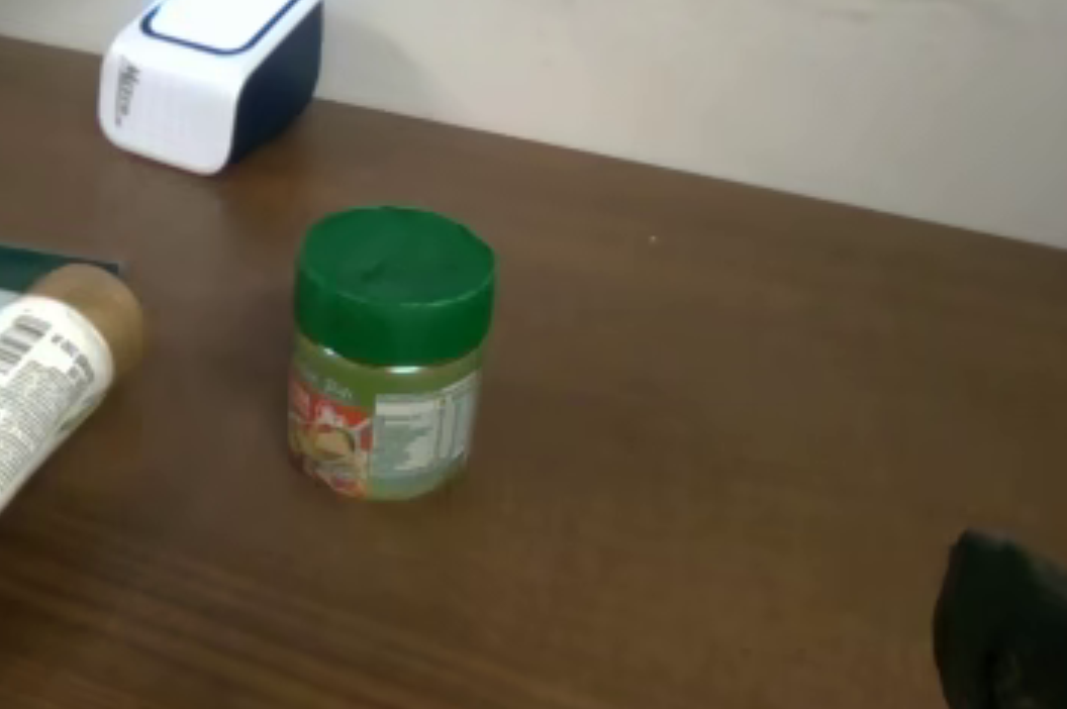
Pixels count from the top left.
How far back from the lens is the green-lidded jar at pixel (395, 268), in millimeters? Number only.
317
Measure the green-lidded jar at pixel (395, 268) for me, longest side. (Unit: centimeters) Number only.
9.9
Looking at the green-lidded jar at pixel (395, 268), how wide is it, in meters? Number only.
0.059
